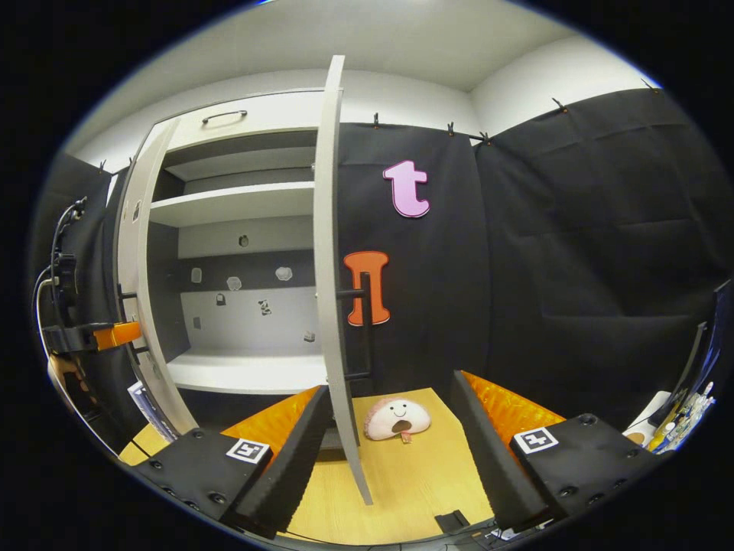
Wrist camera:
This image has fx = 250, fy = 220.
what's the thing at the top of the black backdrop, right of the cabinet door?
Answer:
a pink letter t
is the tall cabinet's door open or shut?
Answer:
the cabinet door is open.
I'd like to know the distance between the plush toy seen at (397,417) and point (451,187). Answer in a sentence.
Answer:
From the plush toy seen at (397,417) to point (451,187) it is 109.8 centimetres.
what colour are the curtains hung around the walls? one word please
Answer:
black
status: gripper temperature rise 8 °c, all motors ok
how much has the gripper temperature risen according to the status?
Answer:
it has risen by 8 °c.
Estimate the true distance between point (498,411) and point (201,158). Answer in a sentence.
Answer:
In the real scene, point (498,411) and point (201,158) are separated by 79.4 centimetres, point to point.
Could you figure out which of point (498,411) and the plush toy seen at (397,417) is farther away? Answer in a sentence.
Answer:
Of the two, point (498,411) and the plush toy seen at (397,417), the farther is the plush toy seen at (397,417).
